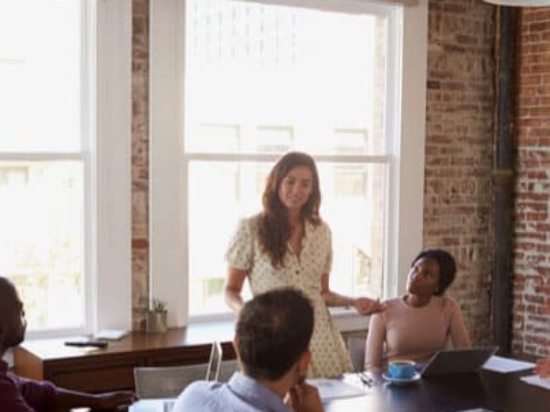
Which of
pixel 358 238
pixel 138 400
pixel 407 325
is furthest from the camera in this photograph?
pixel 358 238

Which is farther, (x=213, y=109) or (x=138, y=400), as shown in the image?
(x=213, y=109)

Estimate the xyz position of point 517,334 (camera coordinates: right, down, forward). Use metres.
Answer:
(1.84, 0.97, 7.30)

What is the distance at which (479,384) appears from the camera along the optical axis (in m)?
4.16

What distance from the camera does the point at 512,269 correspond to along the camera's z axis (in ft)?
24.0

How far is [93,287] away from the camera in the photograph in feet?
19.6

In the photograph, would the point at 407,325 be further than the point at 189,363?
No

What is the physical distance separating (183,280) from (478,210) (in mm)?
2490

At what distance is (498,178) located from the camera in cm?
732

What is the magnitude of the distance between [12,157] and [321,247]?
1.98 m

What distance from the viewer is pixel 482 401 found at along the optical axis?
12.6 ft

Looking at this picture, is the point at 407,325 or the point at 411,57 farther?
the point at 411,57

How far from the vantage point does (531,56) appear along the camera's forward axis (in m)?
7.20

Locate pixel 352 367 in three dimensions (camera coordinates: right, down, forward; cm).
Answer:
(39, 81, 488)

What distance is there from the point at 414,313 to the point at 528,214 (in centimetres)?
281

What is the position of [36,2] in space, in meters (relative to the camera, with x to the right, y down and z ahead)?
(-1.37, -1.17, 5.85)

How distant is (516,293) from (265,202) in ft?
10.4

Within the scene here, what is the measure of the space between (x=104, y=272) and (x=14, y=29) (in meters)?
1.49

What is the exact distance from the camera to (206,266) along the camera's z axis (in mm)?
6402

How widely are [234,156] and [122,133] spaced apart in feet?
2.68

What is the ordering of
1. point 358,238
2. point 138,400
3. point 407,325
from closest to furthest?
point 138,400, point 407,325, point 358,238

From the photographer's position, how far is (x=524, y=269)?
7232mm

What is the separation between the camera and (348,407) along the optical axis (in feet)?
12.3
